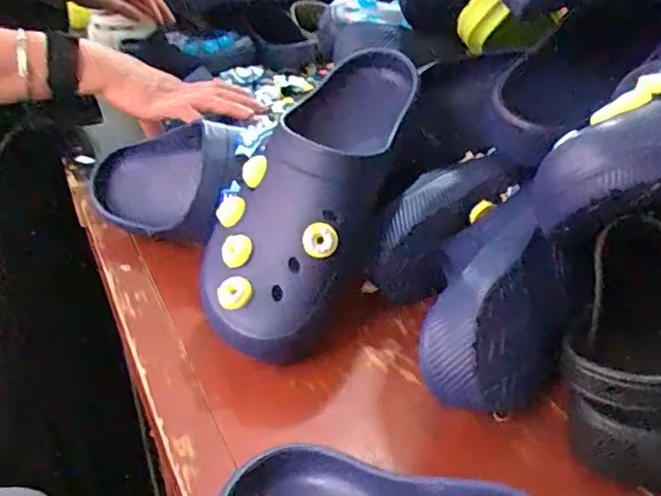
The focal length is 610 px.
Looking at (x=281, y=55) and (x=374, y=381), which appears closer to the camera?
(x=374, y=381)

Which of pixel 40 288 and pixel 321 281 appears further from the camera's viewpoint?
pixel 40 288

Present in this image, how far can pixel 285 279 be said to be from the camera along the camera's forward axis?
0.442m

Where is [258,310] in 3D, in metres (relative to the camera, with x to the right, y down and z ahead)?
(-0.051, 0.045, 0.438)

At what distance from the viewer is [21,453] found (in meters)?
1.062

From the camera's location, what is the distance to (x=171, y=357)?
0.476m

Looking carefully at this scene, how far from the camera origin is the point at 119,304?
535mm

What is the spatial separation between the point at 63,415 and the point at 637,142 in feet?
3.320

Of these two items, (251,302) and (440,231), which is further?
(440,231)

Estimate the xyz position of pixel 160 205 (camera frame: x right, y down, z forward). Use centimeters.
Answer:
(-19.1, -4.7, 69.9)

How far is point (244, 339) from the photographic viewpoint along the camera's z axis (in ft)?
1.451

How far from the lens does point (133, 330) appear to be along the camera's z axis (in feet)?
1.673

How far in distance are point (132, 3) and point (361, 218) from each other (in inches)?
31.71

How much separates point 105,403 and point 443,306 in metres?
0.847

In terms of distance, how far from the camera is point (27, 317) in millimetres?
986

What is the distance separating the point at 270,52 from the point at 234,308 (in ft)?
2.858

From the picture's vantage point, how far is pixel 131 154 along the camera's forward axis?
0.647 m

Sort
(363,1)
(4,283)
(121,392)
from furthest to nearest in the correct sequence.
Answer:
(121,392) → (4,283) → (363,1)

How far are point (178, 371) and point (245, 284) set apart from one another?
8.7 centimetres

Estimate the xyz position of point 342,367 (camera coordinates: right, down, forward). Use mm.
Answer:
(9, 89, 455)

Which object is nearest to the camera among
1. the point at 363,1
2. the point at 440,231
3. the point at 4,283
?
the point at 440,231

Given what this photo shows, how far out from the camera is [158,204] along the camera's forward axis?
2.287ft

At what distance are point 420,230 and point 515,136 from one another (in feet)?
0.504
